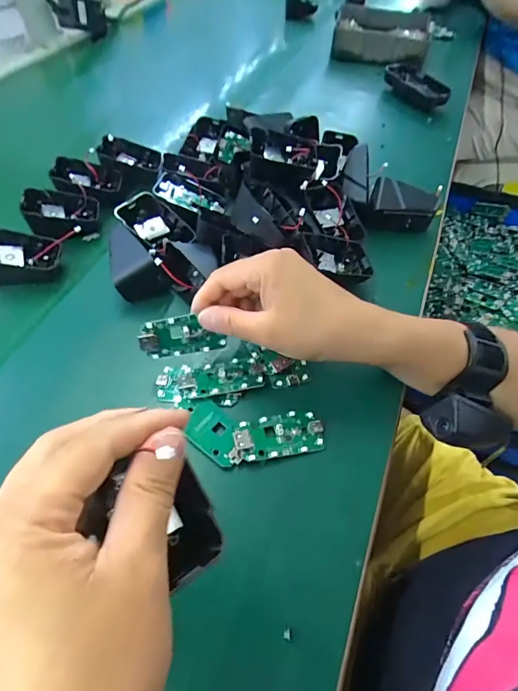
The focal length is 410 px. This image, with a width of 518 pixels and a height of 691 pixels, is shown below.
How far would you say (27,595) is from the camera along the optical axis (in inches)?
4.24

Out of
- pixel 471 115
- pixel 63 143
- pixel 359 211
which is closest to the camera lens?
pixel 359 211

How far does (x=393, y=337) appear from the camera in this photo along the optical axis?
27.3 centimetres

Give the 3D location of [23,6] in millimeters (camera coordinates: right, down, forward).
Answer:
(-412, -594, 719)

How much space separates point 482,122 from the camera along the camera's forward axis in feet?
3.136

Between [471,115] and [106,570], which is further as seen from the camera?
[471,115]

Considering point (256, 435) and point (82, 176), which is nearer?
point (256, 435)

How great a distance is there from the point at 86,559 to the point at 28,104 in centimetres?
88.3

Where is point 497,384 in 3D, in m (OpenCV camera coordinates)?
(0.177, 0.029, 0.306)

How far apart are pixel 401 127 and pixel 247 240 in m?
0.385

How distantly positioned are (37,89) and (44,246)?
55.4 centimetres

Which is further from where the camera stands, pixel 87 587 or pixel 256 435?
pixel 256 435

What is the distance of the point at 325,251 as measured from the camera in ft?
1.232

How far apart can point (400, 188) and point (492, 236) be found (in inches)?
17.52

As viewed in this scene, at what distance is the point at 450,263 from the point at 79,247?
1.853 feet

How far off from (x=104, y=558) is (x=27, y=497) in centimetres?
2.9

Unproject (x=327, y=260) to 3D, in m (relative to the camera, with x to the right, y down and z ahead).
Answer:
(0.062, -0.077, 0.373)

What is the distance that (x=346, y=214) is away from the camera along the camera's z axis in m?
0.413

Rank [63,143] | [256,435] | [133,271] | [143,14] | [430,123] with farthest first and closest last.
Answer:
[143,14]
[63,143]
[430,123]
[133,271]
[256,435]

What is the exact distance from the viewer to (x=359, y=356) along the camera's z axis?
10.80 inches

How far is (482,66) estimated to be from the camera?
0.829m

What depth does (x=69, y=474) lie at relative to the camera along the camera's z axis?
0.131m

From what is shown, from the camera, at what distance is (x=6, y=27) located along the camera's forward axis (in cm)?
73.9
